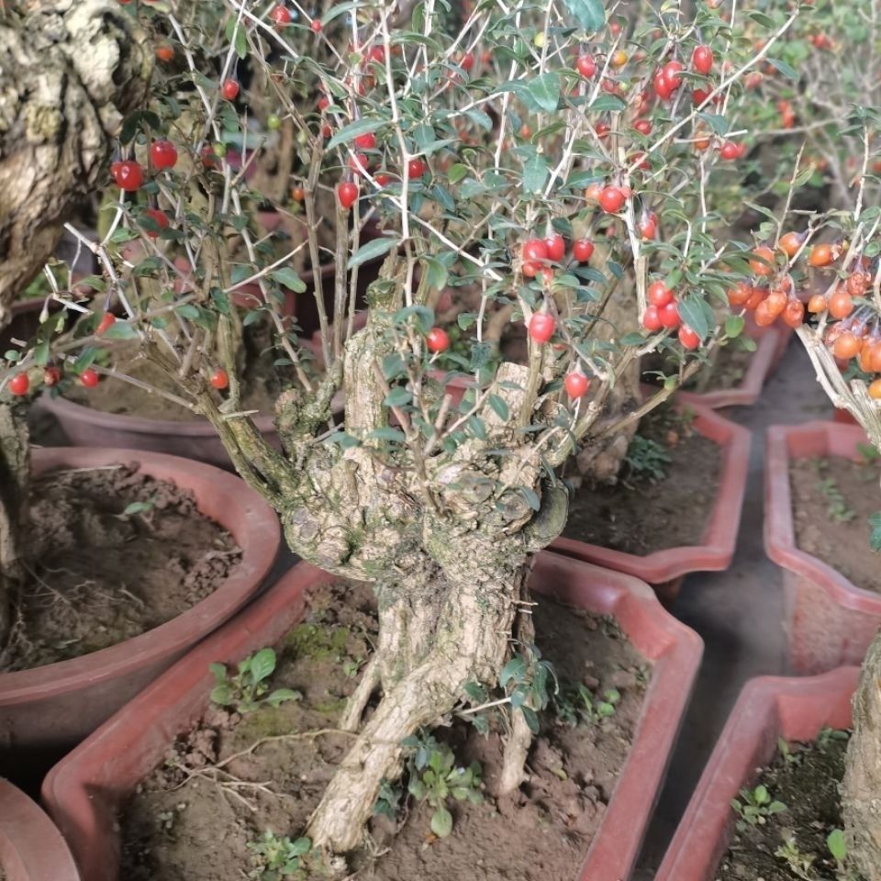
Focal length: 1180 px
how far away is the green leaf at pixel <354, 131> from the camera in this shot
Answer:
37 centimeters
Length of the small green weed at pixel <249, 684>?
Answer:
4 centimeters
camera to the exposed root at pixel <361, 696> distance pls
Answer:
48 centimeters
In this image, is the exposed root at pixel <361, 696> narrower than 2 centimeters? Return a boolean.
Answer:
True
